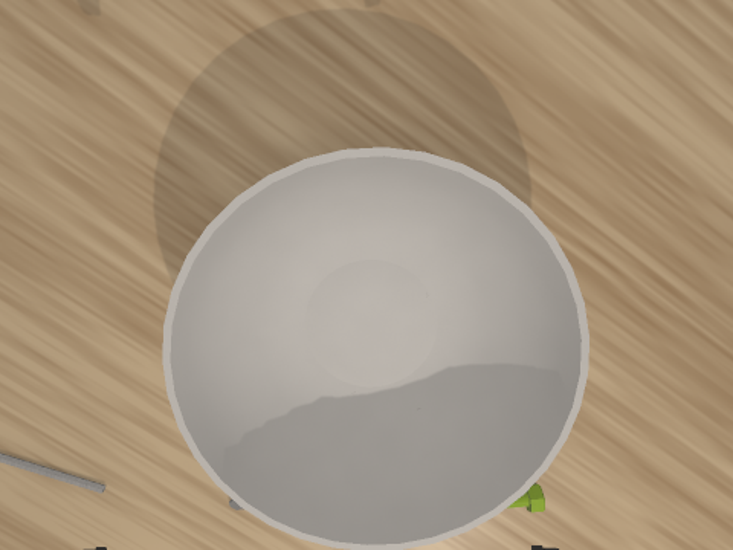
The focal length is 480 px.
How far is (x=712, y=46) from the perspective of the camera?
0.703 ft

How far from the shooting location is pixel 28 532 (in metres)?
0.255

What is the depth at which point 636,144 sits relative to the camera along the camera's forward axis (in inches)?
8.73

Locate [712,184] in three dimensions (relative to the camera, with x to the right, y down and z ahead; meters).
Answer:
(0.159, -0.042, 0.226)

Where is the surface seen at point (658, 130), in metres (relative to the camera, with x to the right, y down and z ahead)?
(0.131, -0.065, 0.221)

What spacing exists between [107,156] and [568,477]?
0.913 feet

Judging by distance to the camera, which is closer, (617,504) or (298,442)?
(298,442)

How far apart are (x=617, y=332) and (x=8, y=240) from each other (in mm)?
297

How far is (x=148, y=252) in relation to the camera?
227 millimetres

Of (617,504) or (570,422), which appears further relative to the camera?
(617,504)

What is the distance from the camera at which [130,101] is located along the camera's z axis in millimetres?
213

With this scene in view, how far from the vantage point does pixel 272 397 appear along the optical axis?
22.5 centimetres

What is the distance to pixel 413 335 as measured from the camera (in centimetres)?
23.3

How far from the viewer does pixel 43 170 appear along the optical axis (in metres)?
0.218

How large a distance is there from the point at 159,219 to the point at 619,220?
21.5 cm

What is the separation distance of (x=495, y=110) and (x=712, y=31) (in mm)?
97

